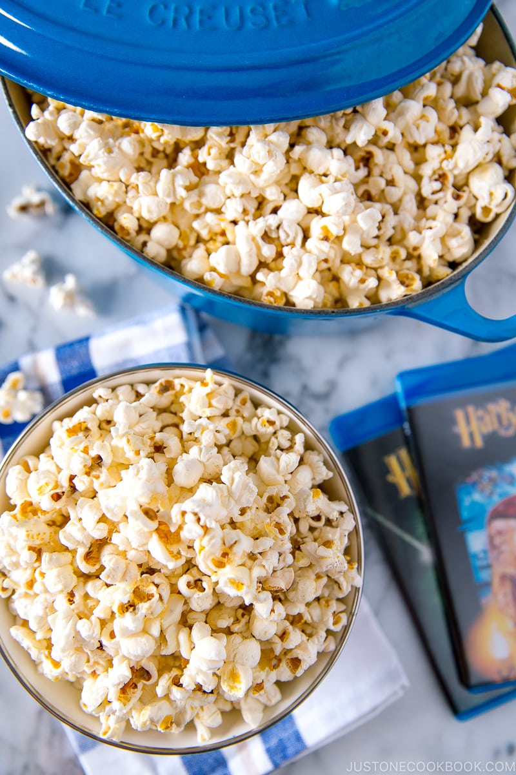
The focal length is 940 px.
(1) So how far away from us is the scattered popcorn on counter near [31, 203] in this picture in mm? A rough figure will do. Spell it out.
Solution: Five hundred fifty-one millimetres
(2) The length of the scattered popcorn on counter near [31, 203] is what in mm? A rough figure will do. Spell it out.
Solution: Twenty-seven millimetres
